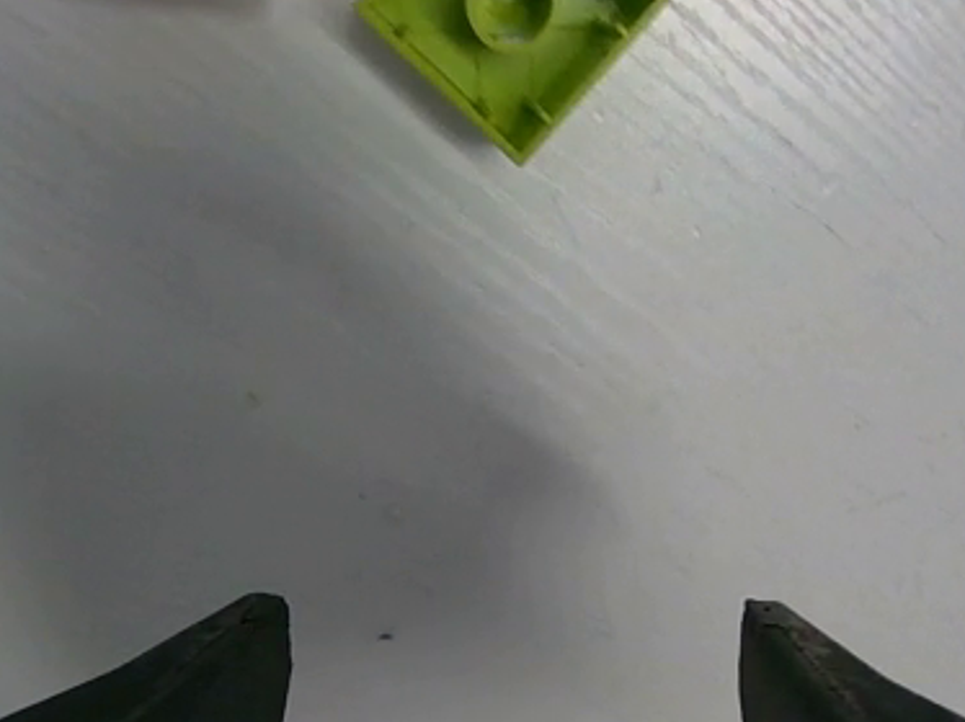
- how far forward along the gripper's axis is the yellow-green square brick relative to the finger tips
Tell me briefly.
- Still 6.8 centimeters.
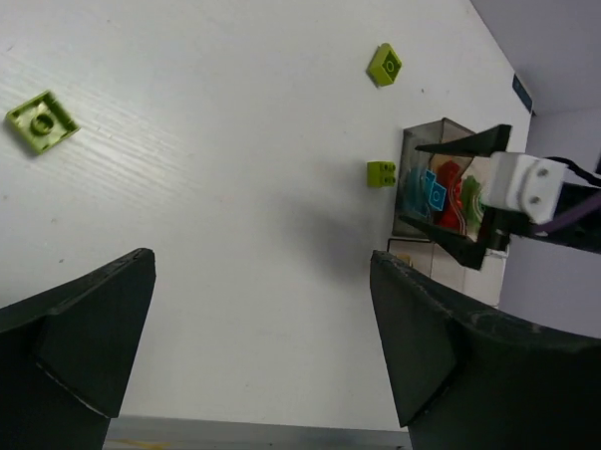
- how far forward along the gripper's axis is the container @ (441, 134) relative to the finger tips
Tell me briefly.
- Still 31.4 centimeters.
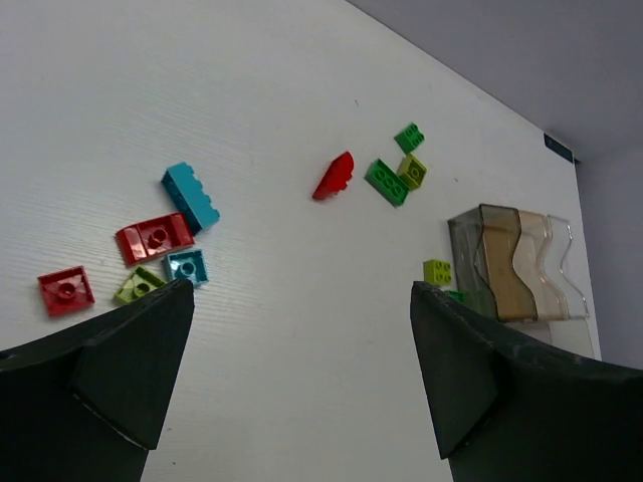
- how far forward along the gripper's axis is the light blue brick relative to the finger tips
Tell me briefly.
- Still 18.0 centimeters.
